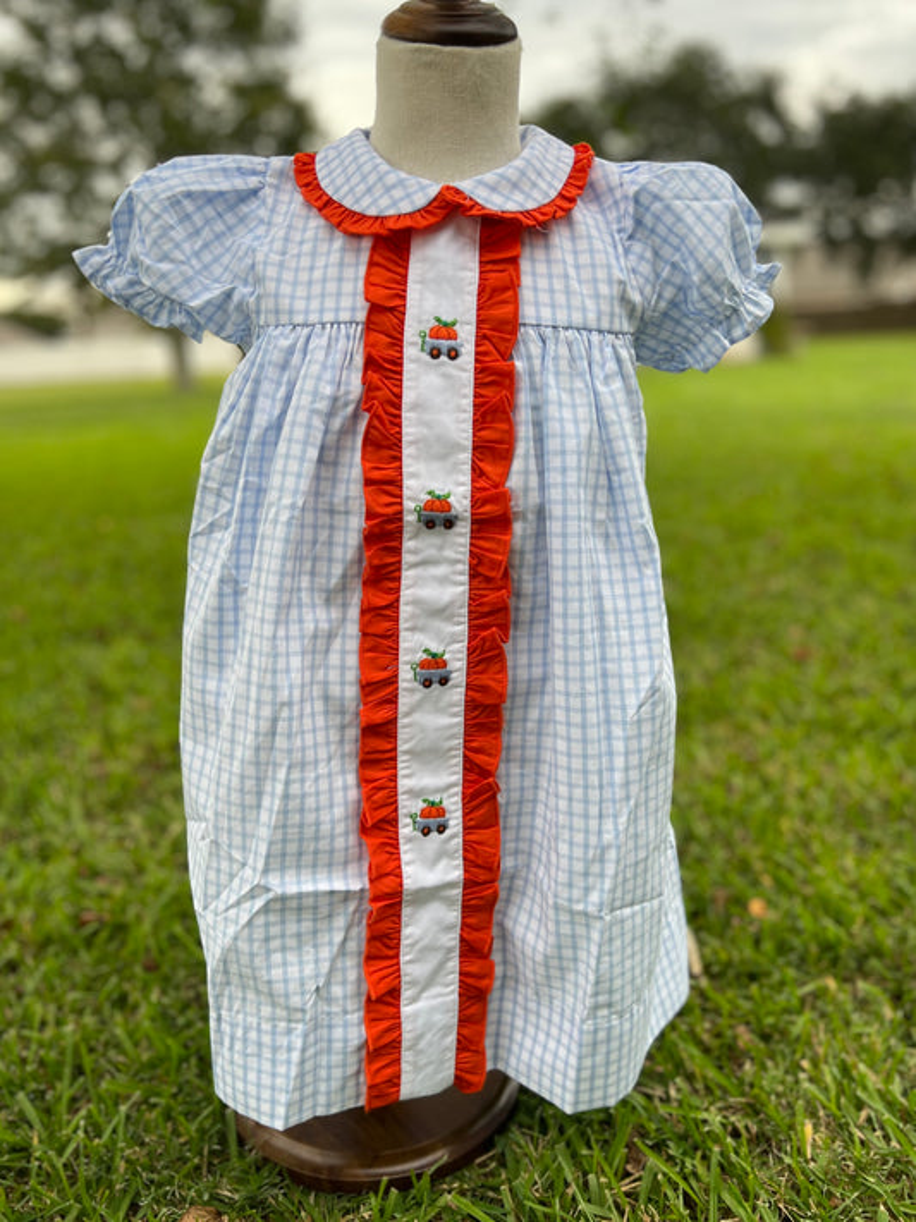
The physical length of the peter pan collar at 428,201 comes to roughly 16 cm.
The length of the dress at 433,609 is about 51 cm.
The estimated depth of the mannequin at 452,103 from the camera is 95 cm.
